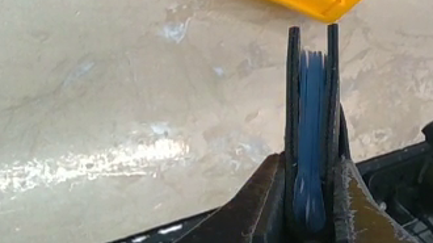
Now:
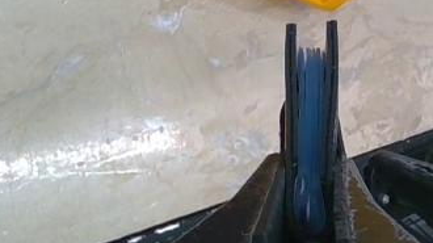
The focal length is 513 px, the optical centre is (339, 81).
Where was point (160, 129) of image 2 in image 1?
[165, 134]
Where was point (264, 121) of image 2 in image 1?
[265, 128]
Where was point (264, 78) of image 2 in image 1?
[265, 86]
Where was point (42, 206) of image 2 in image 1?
[53, 205]
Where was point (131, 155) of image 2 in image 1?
[137, 158]
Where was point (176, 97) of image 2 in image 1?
[181, 104]
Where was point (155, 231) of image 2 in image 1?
[159, 232]
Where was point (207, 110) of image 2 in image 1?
[210, 117]
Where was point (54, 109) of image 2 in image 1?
[66, 113]
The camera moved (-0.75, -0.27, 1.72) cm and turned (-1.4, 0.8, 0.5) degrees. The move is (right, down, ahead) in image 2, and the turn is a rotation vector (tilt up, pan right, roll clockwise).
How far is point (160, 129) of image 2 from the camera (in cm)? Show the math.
In image 1: (165, 134)
Lens distortion: small
With the camera's turn undone = (165, 134) rotated by (1.4, -0.8, -0.5) degrees = (158, 123)
Shift in y = 123 - 129 = -6 px, too small to triangulate
Depth ≈ 34.9 cm
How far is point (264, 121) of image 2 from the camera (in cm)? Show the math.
In image 1: (265, 128)
Lens distortion: small
With the camera's turn undone = (265, 128) rotated by (1.4, -0.8, -0.5) degrees = (258, 116)
Shift in x = 258 - 264 = -6 px, too small to triangulate
Depth ≈ 41.1 cm
